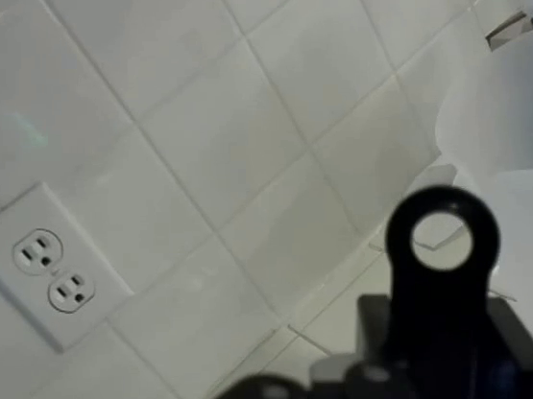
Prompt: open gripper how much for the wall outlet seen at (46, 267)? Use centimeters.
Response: 7.1cm

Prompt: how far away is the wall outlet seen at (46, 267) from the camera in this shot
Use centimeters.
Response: 50.9cm

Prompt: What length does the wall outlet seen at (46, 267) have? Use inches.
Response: 4.4in

